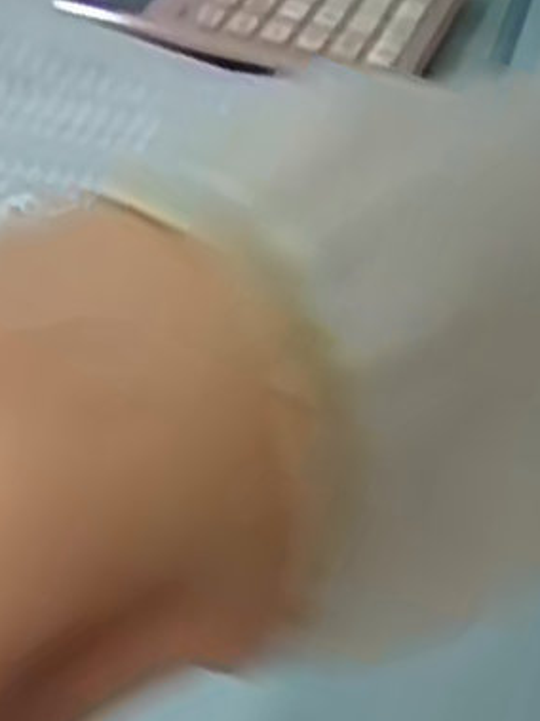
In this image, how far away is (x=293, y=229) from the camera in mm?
188

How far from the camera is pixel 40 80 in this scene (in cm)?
56.7

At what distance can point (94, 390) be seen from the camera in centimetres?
17.4

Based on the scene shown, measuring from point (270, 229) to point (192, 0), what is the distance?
430mm

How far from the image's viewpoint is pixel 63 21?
57.9 centimetres

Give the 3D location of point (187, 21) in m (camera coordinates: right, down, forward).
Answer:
(-0.036, -0.145, 0.586)

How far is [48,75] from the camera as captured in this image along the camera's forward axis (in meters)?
0.570

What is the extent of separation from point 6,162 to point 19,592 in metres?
0.375

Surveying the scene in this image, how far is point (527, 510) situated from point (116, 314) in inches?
3.00

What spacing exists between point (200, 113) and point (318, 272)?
0.378 metres

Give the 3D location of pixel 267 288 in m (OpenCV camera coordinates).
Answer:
(0.000, -0.009, 0.180)

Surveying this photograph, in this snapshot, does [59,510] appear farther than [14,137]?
No

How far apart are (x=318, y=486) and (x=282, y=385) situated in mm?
15

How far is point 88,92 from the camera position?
0.561m

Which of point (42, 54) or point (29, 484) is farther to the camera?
point (42, 54)

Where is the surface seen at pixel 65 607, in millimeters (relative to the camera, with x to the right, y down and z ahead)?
(-27, 33, 177)

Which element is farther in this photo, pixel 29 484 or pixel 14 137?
pixel 14 137

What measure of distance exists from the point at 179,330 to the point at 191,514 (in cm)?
2.4

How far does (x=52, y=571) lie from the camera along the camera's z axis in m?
0.176

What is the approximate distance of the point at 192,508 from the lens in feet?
0.569

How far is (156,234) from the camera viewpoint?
19.2 centimetres
